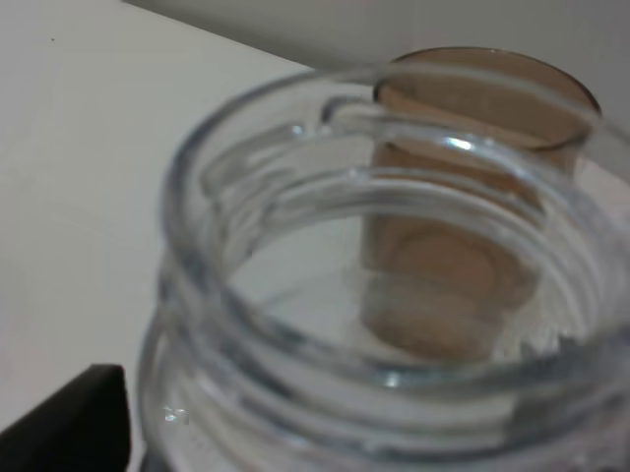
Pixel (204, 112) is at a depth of 327 millimetres.
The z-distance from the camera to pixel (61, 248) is 253 millimetres.
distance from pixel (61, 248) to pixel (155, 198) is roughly 46 millimetres
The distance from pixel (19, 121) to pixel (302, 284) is 179 millimetres.
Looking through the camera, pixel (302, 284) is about 251 millimetres away.
